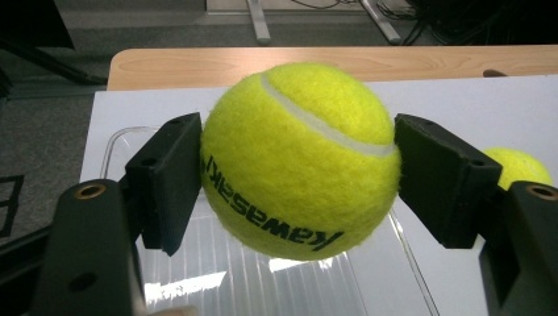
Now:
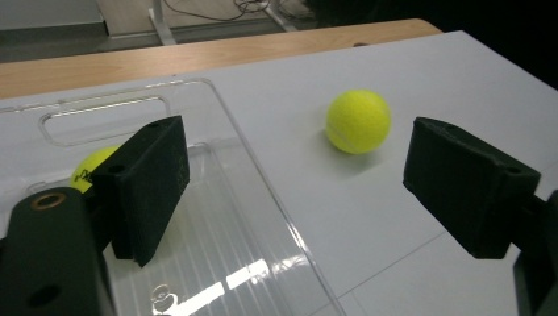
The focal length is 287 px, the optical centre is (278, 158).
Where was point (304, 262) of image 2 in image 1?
out of view
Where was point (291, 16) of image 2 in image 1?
[388, 11]
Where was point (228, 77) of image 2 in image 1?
hidden
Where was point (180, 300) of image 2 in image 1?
out of view
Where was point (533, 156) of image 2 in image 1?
out of view
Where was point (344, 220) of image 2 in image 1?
[465, 305]
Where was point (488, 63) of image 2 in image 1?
out of view
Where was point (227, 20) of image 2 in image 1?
[320, 8]
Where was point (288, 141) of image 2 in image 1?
hidden
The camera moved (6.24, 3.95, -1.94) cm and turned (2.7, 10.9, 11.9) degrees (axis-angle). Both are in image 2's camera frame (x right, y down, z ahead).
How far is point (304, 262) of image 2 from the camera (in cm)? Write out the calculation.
Match in image 1: out of view, so can't triangulate
Estimated depth ≈ 15.3 cm
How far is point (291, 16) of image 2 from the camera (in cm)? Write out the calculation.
Match in image 1: (388, 11)
Lens distortion: small
Without the rotation = (388, 11) rotated by (-2.7, -10.9, -11.9) degrees = (299, 21)
Disparity in x = 299 - 291 = 8 px, too small to triangulate
Estimated depth ≈ 206.9 cm
